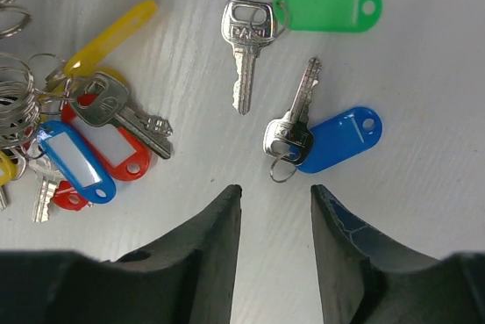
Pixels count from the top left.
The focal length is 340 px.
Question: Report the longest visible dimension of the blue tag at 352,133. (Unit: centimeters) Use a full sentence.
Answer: The true length of the blue tag at 352,133, not its pixel size, is 3.8 cm.

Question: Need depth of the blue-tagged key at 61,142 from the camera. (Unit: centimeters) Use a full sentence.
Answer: The blue-tagged key at 61,142 appears at a camera distance of 16.2 cm.

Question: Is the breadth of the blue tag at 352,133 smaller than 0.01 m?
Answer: no

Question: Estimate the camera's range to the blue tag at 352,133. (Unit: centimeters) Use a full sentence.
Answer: The camera sees the blue tag at 352,133 at a depth of 17.1 cm.

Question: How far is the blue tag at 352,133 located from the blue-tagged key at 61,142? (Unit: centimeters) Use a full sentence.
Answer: Taking depth into account, the blue tag at 352,133 and the blue-tagged key at 61,142 are 14.0 cm apart.

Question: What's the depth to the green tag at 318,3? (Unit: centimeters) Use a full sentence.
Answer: The green tag at 318,3 has a depth from the camera of 15.1 cm.

